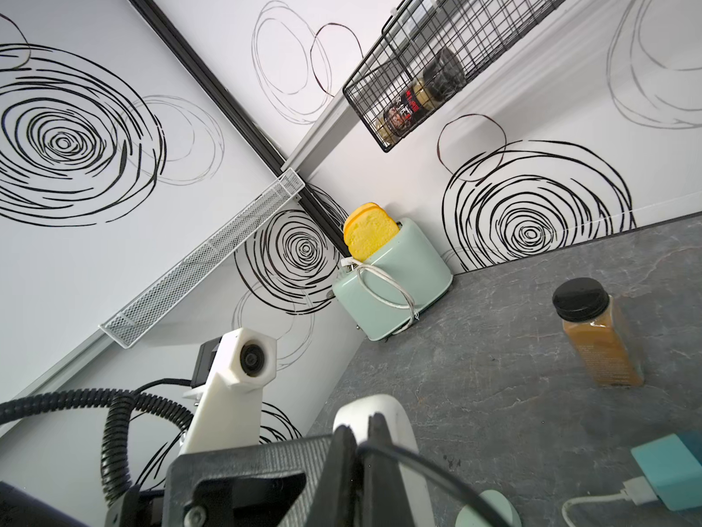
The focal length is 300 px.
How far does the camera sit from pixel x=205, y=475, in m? Maybe 0.118 m.
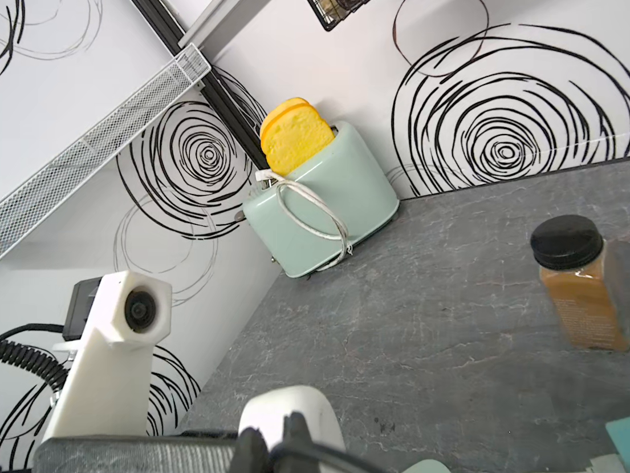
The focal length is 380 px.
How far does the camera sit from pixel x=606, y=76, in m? Maybe 0.444 m.
